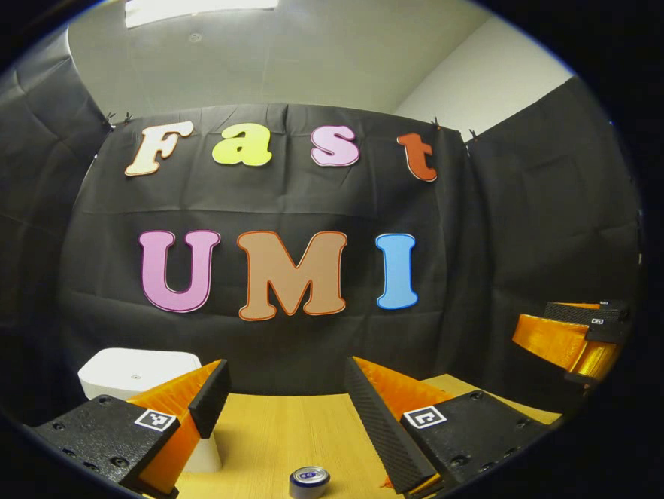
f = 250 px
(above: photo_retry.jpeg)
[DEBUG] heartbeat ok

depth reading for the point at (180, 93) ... 132.8 centimetres
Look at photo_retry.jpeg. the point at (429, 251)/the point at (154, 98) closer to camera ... the point at (429, 251)
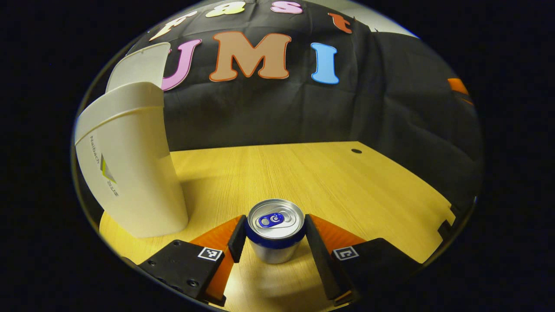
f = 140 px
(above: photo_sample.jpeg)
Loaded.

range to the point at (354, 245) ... 6.6 centimetres
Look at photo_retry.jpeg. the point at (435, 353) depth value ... 72.8 centimetres
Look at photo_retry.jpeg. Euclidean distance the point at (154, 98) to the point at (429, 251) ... 246.8 centimetres
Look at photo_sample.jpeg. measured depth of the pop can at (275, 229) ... 11.1 centimetres
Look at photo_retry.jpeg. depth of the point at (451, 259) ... 76.4 centimetres
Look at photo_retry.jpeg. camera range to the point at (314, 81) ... 150.7 centimetres
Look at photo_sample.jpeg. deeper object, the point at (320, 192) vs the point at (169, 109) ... the point at (169, 109)
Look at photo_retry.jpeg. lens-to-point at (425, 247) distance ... 78.1 centimetres
